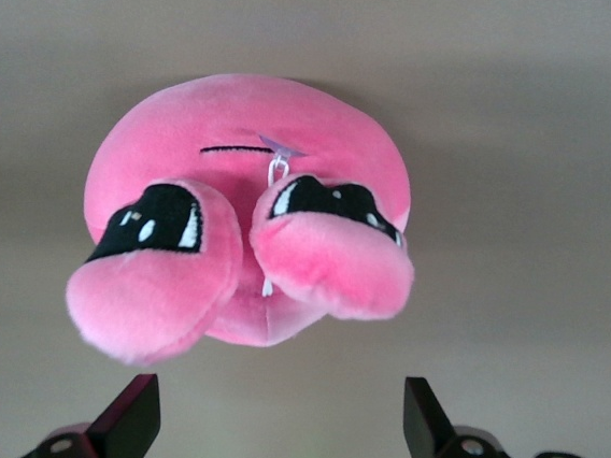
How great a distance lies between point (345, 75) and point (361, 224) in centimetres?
17.2

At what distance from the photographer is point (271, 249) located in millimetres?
131

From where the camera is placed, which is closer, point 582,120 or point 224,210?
point 224,210

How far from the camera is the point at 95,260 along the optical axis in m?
0.13

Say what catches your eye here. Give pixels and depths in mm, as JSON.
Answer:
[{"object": "toy", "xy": [246, 189], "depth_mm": 169}]

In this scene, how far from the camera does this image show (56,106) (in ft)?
0.94

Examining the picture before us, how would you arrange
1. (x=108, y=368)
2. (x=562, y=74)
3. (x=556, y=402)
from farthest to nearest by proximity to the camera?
1. (x=556, y=402)
2. (x=108, y=368)
3. (x=562, y=74)

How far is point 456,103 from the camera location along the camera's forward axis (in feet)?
0.94

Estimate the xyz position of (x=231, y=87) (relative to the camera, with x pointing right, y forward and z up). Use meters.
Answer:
(-0.035, 0.199, 0.067)

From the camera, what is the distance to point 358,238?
130 mm

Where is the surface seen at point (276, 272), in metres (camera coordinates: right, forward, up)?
(-0.009, 0.131, -0.014)

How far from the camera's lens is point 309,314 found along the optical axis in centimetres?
17.9

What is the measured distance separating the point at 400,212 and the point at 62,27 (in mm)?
236

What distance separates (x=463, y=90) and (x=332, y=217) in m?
0.20

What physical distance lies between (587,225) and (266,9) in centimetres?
29.8

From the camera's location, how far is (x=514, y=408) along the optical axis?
445 mm

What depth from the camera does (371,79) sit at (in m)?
0.28
